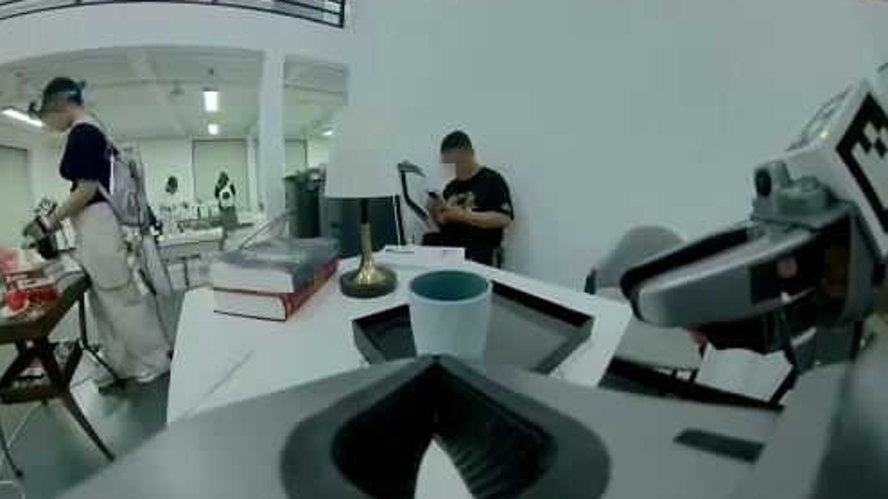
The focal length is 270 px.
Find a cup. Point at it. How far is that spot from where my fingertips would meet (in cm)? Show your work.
Where the fingertips would meet: at (447, 346), depth ~ 11.0 cm
Cup: at (449, 311), depth ~ 21.4 cm
Ahead = object depth - fingertip depth = 21.4 - 11.0 = 10.4 cm
Right of the fingertips ~ 0.9 cm
Down from the fingertips ~ 2.0 cm
Straight-line distance = sqrt(ahead**2 + right**2 + down**2) = sqrt(10.4**2 + 0.9**2 + 2.0**2) = 10.6 cm
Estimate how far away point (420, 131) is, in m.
2.026
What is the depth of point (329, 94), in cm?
383.9
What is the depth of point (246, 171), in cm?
496.6
